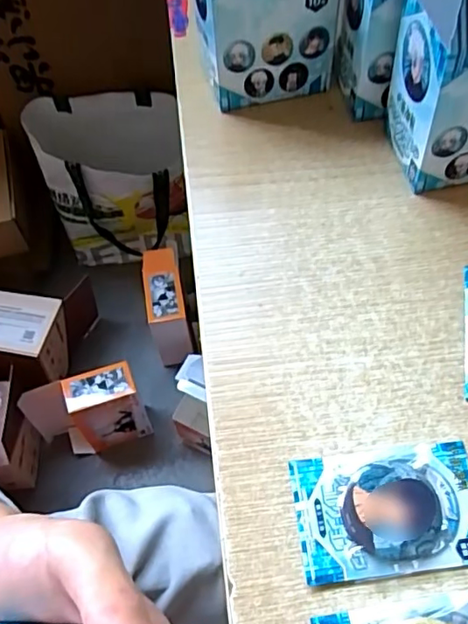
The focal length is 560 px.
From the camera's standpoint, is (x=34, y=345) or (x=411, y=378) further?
(x=34, y=345)

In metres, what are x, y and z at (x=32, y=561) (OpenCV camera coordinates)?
(-0.068, 0.085, 0.185)

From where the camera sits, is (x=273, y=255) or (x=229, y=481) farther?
(x=273, y=255)

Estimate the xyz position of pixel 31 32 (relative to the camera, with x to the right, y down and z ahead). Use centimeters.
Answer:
(-39.4, -53.8, 120.4)

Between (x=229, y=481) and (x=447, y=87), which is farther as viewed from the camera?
(x=447, y=87)

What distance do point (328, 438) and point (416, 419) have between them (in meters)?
0.056

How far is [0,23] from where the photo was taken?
1.195m

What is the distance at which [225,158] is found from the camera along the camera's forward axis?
462 mm

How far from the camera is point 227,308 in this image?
0.382m

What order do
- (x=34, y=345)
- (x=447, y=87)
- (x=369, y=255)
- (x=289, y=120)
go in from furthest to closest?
(x=34, y=345) → (x=289, y=120) → (x=369, y=255) → (x=447, y=87)

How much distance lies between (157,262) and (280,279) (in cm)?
78.6

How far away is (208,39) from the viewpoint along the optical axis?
471 millimetres

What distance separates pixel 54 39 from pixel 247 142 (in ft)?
3.193

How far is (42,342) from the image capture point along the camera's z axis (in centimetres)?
107.3

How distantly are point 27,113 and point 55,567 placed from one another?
119.3cm

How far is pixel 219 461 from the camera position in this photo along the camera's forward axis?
32.2cm

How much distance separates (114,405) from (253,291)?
69.3cm

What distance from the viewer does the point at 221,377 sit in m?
0.352

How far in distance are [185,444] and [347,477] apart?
2.804 feet

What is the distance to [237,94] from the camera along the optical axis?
0.479 m

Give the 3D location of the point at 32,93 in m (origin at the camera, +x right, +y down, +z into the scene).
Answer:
(-0.419, -0.450, 1.276)

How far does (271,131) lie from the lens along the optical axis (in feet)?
1.567

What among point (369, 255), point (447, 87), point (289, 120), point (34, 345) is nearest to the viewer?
point (447, 87)
